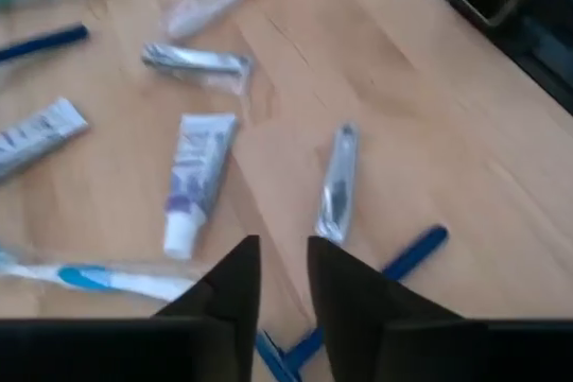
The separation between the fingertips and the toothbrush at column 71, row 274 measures 140 mm.
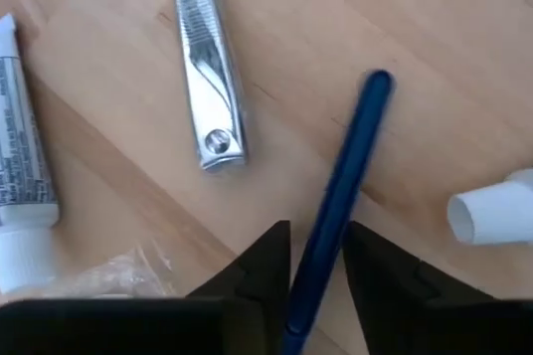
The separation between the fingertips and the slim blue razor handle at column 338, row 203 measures 17 mm.
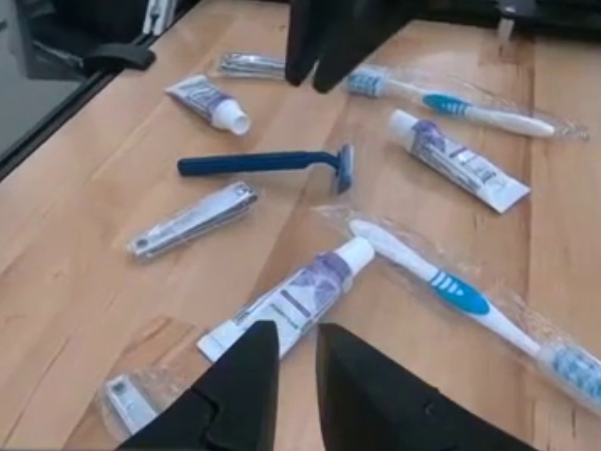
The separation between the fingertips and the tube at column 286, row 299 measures 162 mm.
